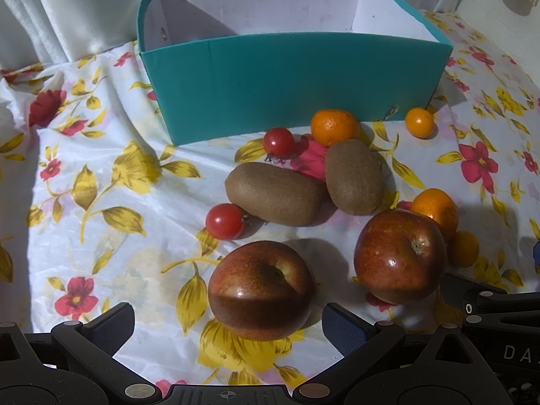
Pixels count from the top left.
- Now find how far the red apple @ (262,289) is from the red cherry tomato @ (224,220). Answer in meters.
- 0.07 meters
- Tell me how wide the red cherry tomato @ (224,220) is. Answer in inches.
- 1 inch
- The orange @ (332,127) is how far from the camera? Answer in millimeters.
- 228 millimeters
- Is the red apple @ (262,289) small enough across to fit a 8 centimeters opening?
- Yes
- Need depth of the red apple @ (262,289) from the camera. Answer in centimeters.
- 16 centimeters
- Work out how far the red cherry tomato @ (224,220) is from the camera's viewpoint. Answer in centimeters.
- 21 centimeters
